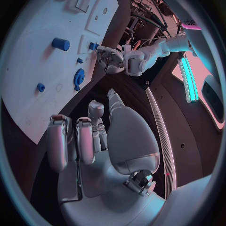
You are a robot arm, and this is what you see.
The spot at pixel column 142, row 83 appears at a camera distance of 9.6 feet.
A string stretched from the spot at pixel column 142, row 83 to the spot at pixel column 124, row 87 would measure 6.3 feet.
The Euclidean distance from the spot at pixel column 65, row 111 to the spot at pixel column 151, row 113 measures 7.7 feet.
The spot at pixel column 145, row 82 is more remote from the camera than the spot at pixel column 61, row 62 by 9.1 feet.
